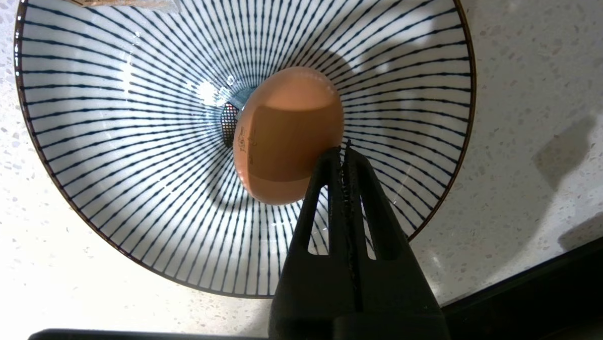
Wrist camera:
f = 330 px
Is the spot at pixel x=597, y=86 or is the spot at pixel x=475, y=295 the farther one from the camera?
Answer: the spot at pixel x=475, y=295
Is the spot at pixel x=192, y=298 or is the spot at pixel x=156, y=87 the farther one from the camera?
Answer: the spot at pixel x=192, y=298
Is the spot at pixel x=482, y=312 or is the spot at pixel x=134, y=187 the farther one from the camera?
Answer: the spot at pixel x=482, y=312
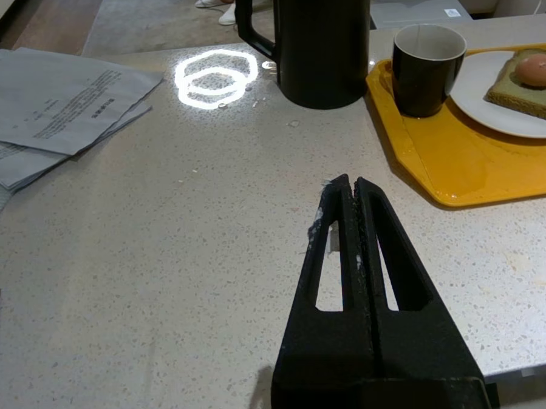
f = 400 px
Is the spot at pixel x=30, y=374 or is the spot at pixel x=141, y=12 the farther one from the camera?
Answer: the spot at pixel x=141, y=12
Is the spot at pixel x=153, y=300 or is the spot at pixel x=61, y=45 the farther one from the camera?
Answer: the spot at pixel x=61, y=45
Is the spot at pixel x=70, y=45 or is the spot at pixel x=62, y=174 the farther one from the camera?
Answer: the spot at pixel x=70, y=45
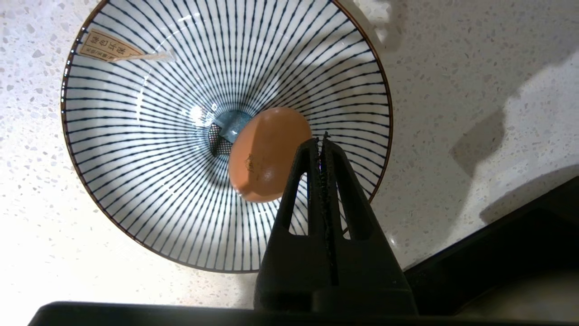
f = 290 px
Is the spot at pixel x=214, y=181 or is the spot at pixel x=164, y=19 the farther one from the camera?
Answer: the spot at pixel x=214, y=181
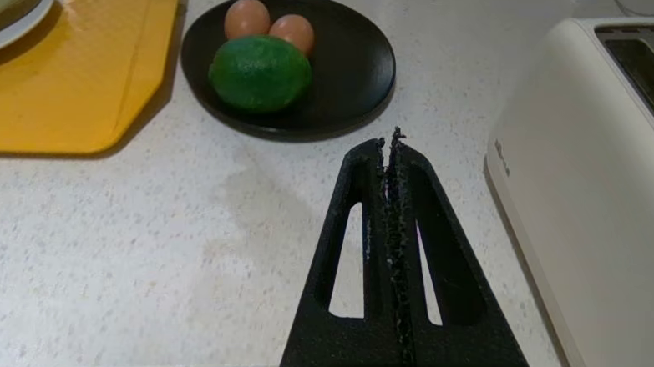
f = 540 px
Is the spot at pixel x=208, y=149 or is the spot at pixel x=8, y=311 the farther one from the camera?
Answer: the spot at pixel x=208, y=149
